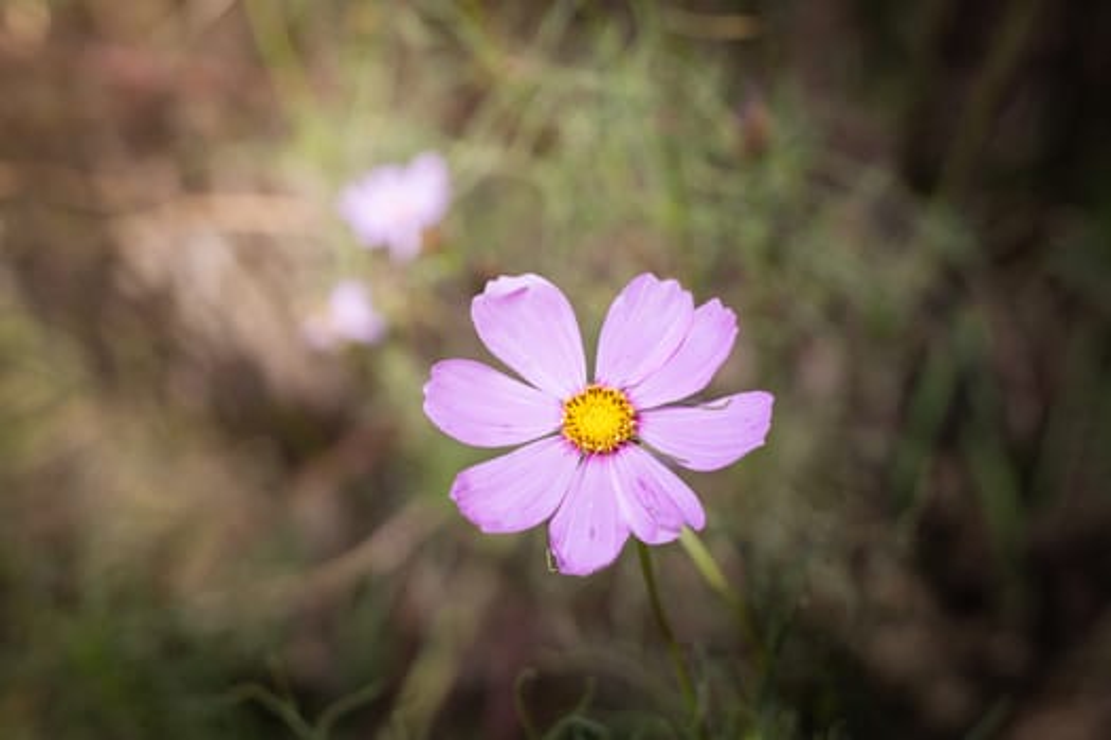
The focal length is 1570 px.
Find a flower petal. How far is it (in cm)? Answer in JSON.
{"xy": [487, 404], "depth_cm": 32.3}
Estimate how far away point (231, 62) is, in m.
0.61
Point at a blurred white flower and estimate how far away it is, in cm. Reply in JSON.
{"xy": [398, 204], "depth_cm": 54.6}
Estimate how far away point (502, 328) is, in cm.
32.5
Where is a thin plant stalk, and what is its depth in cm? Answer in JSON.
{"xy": [667, 631], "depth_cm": 30.2}
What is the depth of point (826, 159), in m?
0.56
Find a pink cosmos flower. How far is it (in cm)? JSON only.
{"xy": [593, 419], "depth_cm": 32.5}
